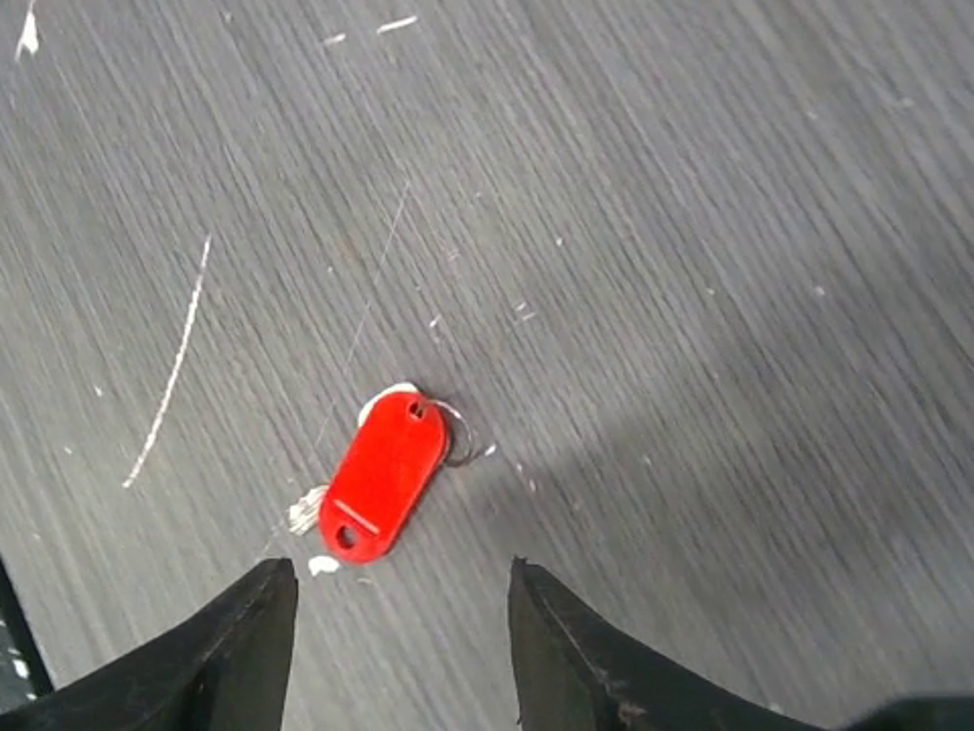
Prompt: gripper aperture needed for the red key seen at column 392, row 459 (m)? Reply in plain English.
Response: Edge to edge, the red key seen at column 392, row 459 spans 0.022 meters.

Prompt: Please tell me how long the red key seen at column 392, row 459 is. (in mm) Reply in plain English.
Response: End to end, the red key seen at column 392, row 459 spans about 47 millimeters.

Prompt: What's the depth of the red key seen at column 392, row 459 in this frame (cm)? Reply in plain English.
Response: The camera sees the red key seen at column 392, row 459 at a depth of 19.8 centimeters.

